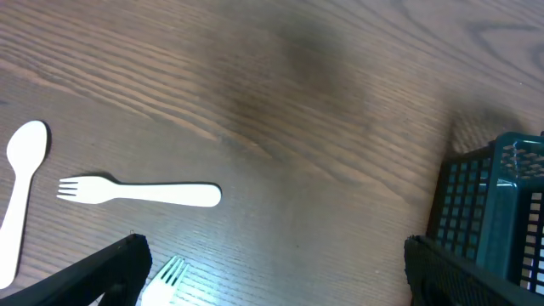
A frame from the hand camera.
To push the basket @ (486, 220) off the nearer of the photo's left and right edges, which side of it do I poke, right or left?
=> left
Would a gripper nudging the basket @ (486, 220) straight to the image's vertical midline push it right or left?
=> left
